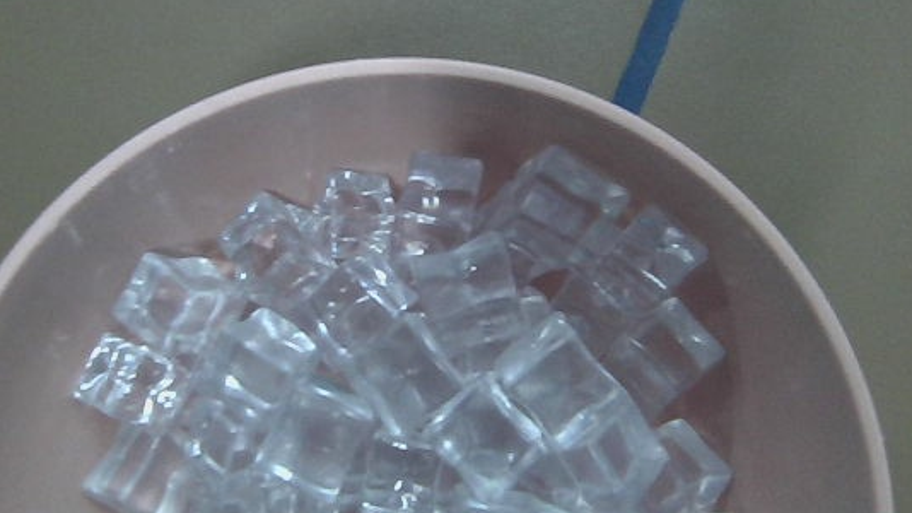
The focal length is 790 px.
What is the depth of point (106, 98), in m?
0.261
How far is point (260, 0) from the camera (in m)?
0.261
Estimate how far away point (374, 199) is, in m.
0.214
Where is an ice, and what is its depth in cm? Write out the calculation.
Position in the image: (175, 300)
Endpoints: (139, 336), (213, 262)
Size in the image = sqrt((213 - 139)^2 + (336 - 262)^2) = 105 px
Actual size ≈ 2.7 cm
Distance = focal length * actual size / size in the image = 790 * 2.7 / 105 = 20.3 cm
